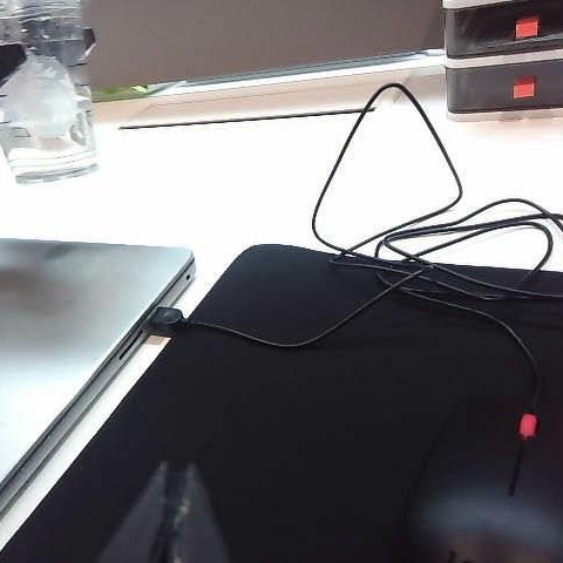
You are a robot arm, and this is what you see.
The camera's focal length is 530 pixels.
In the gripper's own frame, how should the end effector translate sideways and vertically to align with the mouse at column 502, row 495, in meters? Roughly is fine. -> Right by 0.10 meters, down by 0.07 meters
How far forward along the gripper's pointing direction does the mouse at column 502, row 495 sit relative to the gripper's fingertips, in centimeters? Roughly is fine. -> 5 centimeters
